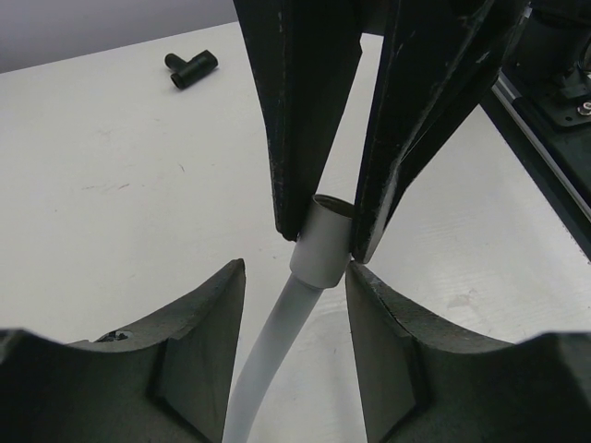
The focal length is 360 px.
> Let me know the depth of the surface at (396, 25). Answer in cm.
7.6cm.
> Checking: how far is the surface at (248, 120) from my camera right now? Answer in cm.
43.5cm.
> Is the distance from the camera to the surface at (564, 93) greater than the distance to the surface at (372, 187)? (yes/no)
Yes.
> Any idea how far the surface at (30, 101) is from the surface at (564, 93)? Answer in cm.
68.3cm.
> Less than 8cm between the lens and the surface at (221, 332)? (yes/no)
No.
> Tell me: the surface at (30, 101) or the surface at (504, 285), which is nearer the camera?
The surface at (504, 285).
